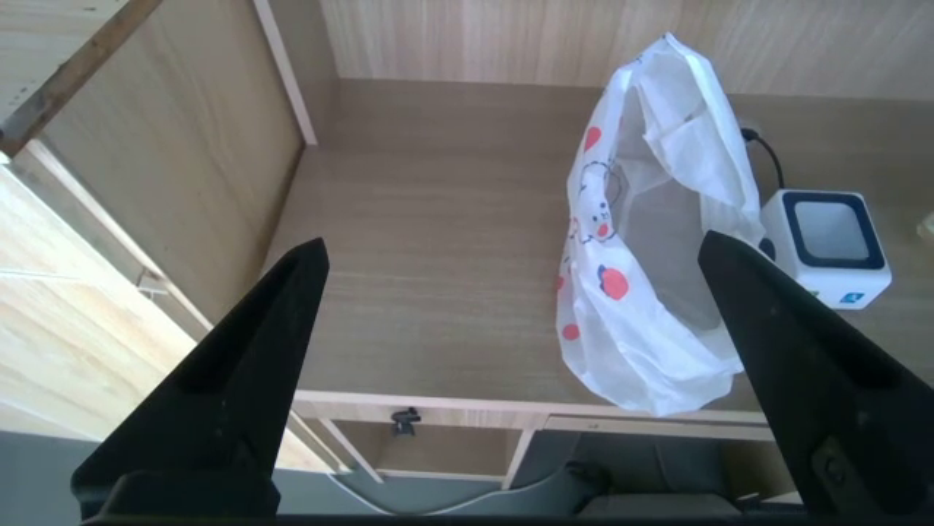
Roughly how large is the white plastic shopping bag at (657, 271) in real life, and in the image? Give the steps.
Actual size ≈ 33.3 cm
Edges: (644, 409), (681, 44)
Size in pixels = √((681 − 644)² + (409 − 44)²) = 367 px
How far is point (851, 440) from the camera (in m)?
0.079
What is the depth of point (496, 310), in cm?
50.6
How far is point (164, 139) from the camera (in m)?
0.392
